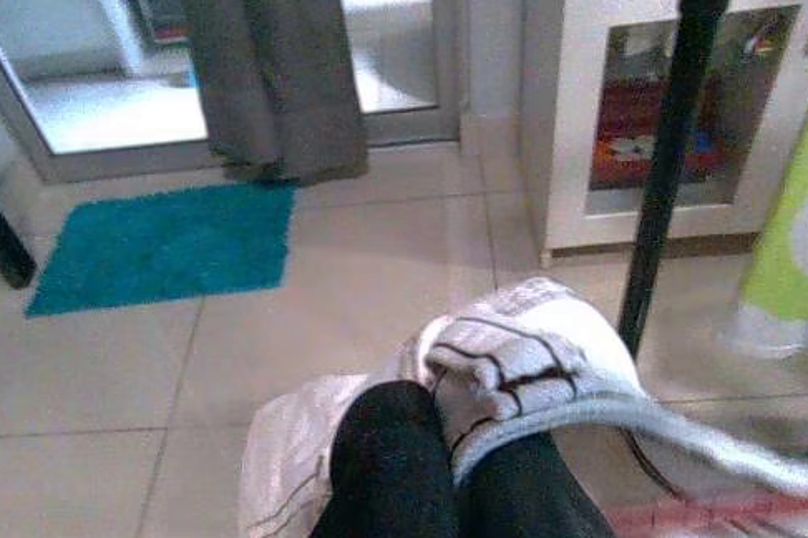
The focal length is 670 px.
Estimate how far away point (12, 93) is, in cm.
129.8
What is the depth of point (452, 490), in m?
0.07
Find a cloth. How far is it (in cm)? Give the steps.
Location: (267, 27)
Endpoints: (197, 83), (349, 56)
Apparent span = √((349 − 197)² + (83 − 56)²) = 154 px
Actual span ≈ 25.0 cm
Depth = focal length × actual span / apparent span = 670 × 25.0 / 154 = 108.8 cm
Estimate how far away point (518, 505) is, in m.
0.07
